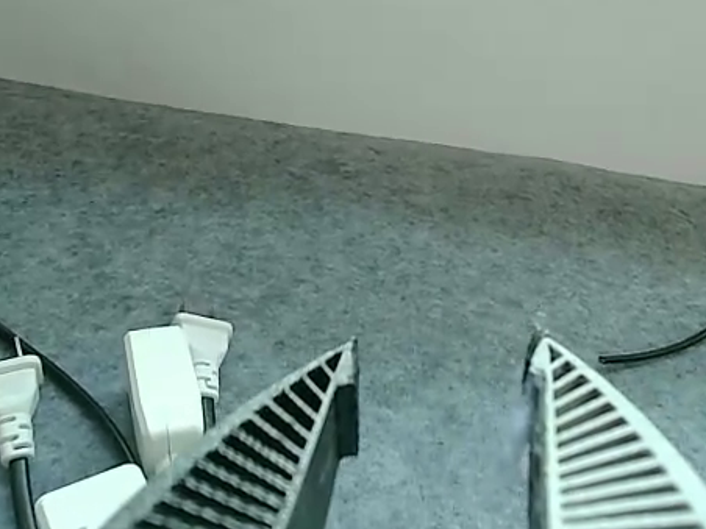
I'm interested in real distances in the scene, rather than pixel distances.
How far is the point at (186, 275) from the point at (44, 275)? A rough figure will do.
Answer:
56 millimetres
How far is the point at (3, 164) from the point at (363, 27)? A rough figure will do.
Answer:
208 millimetres
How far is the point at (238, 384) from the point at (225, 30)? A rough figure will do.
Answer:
239 millimetres
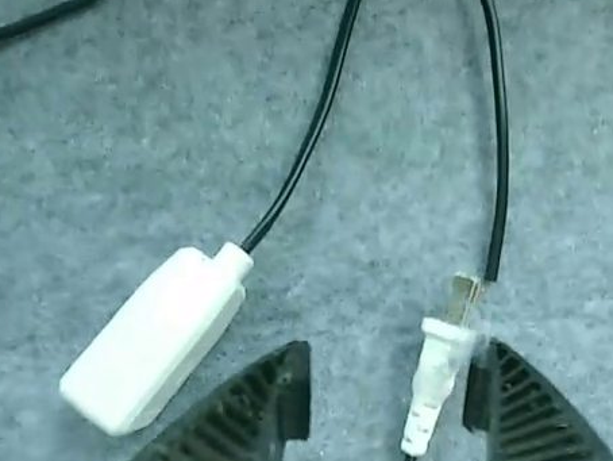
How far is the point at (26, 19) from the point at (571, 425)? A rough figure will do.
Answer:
219 millimetres
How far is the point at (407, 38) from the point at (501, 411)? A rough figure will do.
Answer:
155 millimetres
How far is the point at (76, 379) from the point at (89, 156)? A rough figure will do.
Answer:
82 millimetres
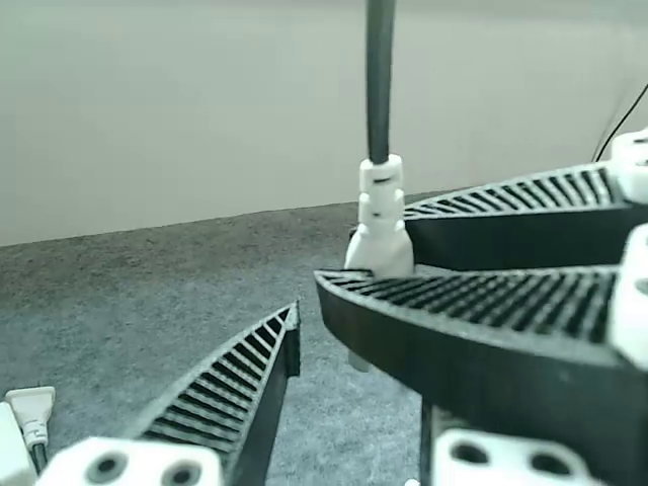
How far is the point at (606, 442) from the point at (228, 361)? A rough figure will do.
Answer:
75 millimetres
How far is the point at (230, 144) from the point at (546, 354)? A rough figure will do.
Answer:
424 millimetres
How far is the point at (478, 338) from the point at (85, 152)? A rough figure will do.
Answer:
422 millimetres
